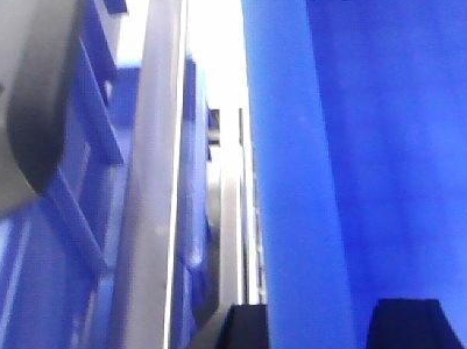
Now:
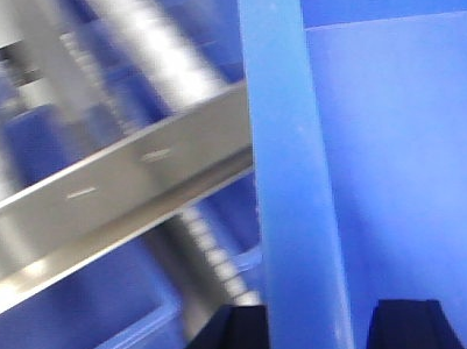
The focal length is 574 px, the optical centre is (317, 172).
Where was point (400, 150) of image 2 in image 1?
[461, 220]
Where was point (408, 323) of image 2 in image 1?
on the gripper
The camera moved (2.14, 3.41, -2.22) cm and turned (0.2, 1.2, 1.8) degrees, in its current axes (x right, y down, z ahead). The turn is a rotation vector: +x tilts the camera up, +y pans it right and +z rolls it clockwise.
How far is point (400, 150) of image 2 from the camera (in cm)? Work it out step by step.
Match in image 1: (461, 220)
Lens distortion: small
Corrected for the turn = (461, 220) rotated by (-0.2, -1.2, -1.8) degrees = (450, 217)
Shift in y = 217 - 150 = 67 px
Pixels from centre = 217 - 172 = 45 px
Depth = (focal length * move down - pixels from centre * move ahead) / shift = (574 * 3.41 - 45 * (-2.22)) / 67 = (1957.34 - (-99.9)) / 67 = 2057.24 / 67 = 30.7 cm
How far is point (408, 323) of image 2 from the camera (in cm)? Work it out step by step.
Match in image 1: it moves with the camera, so can't triangulate
Estimated depth ~ 9.7 cm
